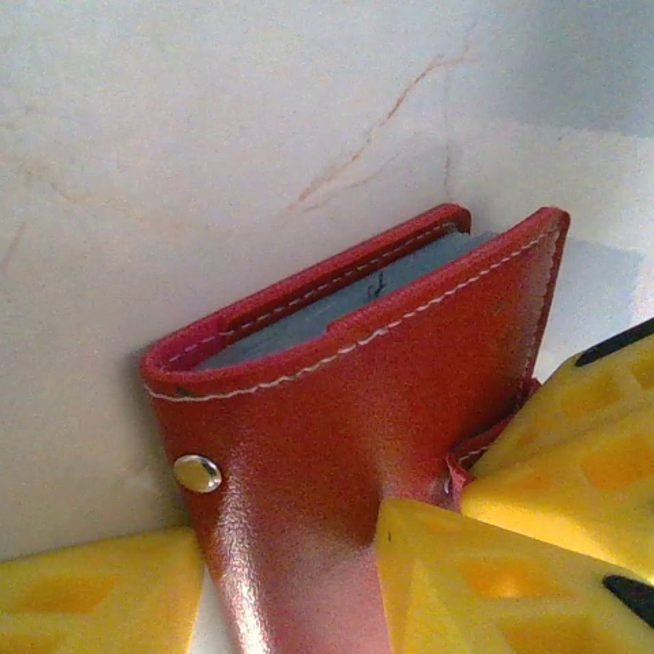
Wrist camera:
fingertips to the red wallet under 1.2 centimetres? Answer yes or no.
no
